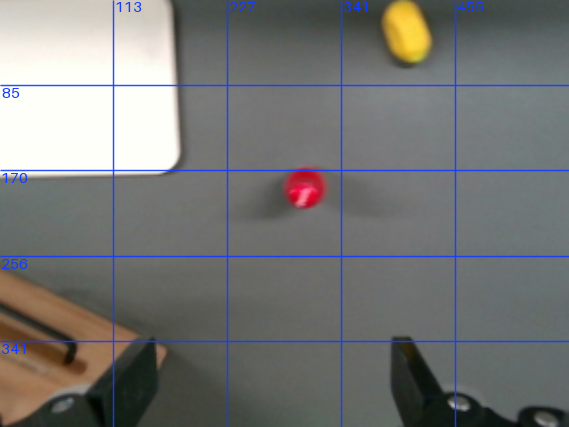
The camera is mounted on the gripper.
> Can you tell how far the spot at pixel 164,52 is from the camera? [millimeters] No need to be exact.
599
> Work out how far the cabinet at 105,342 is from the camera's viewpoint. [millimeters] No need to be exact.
616
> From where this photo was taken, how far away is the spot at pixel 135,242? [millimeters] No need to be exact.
647
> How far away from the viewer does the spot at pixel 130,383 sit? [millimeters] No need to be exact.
120
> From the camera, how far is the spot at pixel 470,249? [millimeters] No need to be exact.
626
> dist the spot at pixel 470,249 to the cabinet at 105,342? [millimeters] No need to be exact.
585
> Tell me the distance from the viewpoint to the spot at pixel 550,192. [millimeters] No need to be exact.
606
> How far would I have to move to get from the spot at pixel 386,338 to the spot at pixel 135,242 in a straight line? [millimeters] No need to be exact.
436
